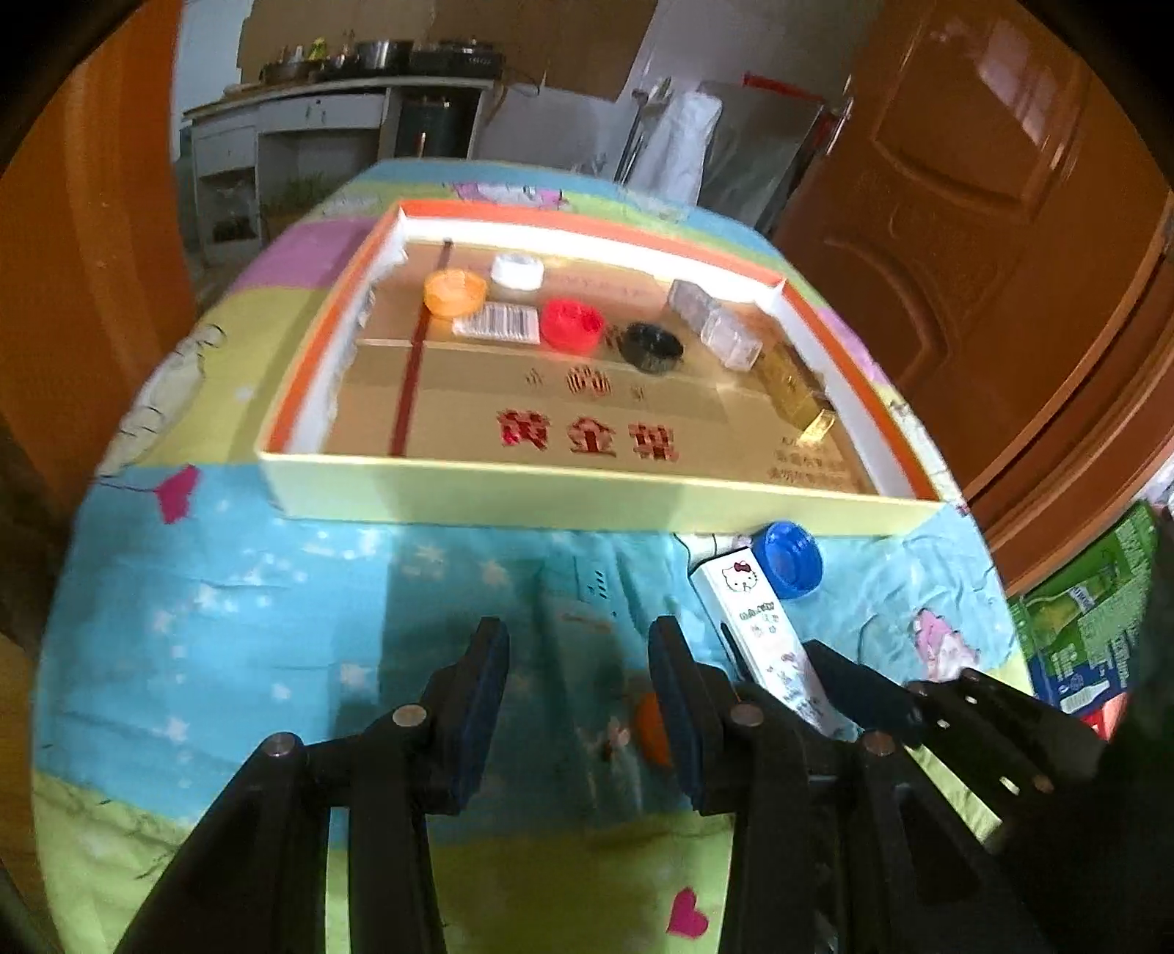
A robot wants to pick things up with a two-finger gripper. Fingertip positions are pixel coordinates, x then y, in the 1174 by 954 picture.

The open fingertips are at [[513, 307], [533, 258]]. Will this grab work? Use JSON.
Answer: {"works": true}

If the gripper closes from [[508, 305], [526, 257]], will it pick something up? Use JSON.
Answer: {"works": true}

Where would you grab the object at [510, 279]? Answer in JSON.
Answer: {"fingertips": [[474, 275], [558, 286]]}

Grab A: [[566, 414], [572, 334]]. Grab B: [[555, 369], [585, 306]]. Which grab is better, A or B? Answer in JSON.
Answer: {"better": "B", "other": "finger_hits_object"}

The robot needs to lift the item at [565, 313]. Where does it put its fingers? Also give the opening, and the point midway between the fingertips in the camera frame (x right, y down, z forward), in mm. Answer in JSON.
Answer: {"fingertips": [[510, 347], [605, 314]], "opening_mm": 70, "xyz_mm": [-10, -91, 211]}

